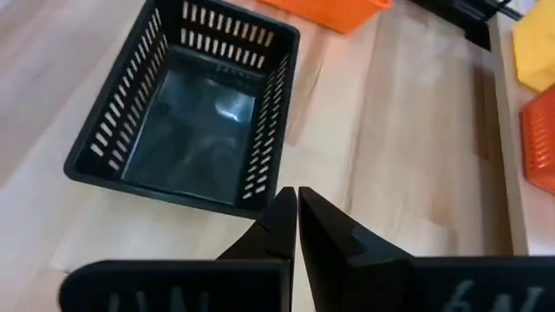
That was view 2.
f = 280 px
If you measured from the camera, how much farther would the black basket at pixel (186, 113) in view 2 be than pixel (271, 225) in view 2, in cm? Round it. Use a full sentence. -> The black basket at pixel (186, 113) in view 2 sits deeper in the scene than pixel (271, 225) in view 2, by 15 cm.
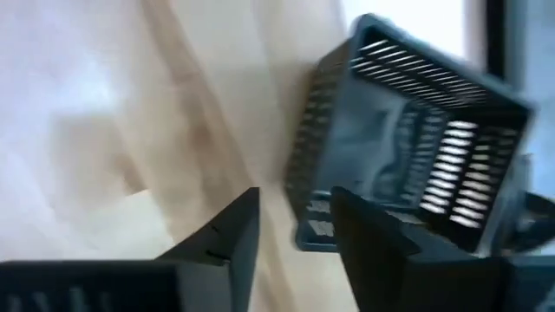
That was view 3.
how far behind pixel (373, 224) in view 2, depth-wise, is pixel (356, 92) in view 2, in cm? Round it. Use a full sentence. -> Subtracting the depth of pixel (373, 224) in view 2 from that of pixel (356, 92) in view 2 gives 5 cm.
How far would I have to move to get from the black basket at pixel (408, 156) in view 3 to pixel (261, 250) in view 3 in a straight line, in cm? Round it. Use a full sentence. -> The direct distance between the black basket at pixel (408, 156) in view 3 and pixel (261, 250) in view 3 works out to 13 cm.
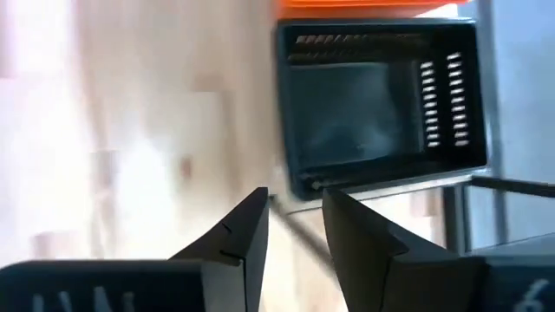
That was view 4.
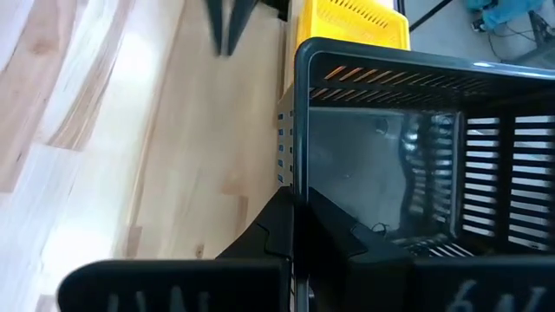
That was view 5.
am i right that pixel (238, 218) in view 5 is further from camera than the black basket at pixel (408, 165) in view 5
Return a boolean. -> True
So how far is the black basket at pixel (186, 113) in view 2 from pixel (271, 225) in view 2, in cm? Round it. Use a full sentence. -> In the real scene, the black basket at pixel (186, 113) in view 2 and pixel (271, 225) in view 2 are separated by 18 cm, point to point.
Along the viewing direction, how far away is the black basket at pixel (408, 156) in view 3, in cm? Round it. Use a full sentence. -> In camera coordinates, the black basket at pixel (408, 156) in view 3 has a depth of 22 cm.
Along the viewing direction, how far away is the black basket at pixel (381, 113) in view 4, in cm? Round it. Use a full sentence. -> Seen from the camera, the black basket at pixel (381, 113) in view 4 lies at a depth of 27 cm.
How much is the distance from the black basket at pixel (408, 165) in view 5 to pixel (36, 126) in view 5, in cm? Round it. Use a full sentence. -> The segment joining the black basket at pixel (408, 165) in view 5 and pixel (36, 126) in view 5 has a length of 33 cm.
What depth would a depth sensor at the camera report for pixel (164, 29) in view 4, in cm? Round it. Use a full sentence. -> By my estimate, pixel (164, 29) in view 4 is 25 cm from the camera.
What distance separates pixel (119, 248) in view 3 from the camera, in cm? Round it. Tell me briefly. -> The scene depth at pixel (119, 248) in view 3 is 15 cm.
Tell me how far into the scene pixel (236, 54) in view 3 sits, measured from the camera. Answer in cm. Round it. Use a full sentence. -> Looking through the camera, pixel (236, 54) in view 3 is about 16 cm away.
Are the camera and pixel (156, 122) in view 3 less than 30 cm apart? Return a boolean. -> True
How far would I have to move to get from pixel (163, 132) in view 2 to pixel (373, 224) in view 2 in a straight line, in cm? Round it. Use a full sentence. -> The straight-line distance between pixel (163, 132) in view 2 and pixel (373, 224) in view 2 is 19 cm.
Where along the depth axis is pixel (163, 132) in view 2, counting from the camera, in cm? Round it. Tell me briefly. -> The depth of pixel (163, 132) in view 2 is 22 cm.
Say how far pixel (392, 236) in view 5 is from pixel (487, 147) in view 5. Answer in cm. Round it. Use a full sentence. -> The 3D distance between pixel (392, 236) in view 5 and pixel (487, 147) in view 5 comes to 9 cm.
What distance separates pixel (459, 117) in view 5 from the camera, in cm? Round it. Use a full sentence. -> The z-distance from the camera to pixel (459, 117) in view 5 is 20 cm.
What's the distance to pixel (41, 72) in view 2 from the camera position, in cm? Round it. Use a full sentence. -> Along the camera's viewing axis, pixel (41, 72) in view 2 is 20 cm out.
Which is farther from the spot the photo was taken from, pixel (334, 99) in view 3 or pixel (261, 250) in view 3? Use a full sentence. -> For pixel (334, 99) in view 3 versus pixel (261, 250) in view 3, the deeper object is pixel (261, 250) in view 3.
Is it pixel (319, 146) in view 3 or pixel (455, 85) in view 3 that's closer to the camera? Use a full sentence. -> Looking at pixel (319, 146) in view 3 and pixel (455, 85) in view 3, the camera sits closer to pixel (319, 146) in view 3.
